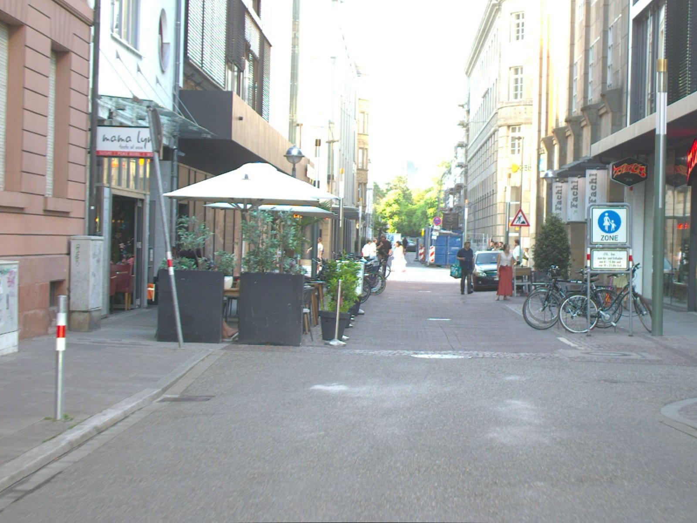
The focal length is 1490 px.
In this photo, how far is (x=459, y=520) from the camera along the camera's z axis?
8313mm

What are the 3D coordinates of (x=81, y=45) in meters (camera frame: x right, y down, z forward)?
(-3.87, -3.12, 21.66)

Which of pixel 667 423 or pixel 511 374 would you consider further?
pixel 511 374

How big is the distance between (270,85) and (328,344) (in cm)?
2769

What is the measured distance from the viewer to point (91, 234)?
22.8 metres

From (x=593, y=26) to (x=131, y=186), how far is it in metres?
32.7

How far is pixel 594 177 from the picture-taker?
4798cm

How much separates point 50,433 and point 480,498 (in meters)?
3.91

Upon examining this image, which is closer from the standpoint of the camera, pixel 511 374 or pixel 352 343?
pixel 511 374

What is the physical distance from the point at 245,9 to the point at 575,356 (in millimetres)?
21625

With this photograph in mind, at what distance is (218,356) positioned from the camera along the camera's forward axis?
61.6 feet

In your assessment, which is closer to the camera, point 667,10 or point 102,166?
point 102,166

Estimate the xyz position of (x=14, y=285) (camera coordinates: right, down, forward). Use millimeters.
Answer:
(-3831, 276, 17109)

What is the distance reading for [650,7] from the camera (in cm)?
3946

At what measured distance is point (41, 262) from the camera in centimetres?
1958

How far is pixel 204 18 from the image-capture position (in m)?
32.7

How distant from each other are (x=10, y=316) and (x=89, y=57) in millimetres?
6509

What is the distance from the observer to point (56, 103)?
2029 cm

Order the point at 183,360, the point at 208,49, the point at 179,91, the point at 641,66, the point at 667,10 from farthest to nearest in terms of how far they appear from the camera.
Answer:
the point at 641,66 → the point at 667,10 → the point at 208,49 → the point at 179,91 → the point at 183,360

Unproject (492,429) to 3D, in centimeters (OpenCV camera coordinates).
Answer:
(120, 140, 1252)

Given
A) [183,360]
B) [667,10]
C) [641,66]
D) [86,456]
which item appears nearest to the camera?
[86,456]

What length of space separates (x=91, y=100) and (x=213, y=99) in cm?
969

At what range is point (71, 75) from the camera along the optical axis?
72.2 ft
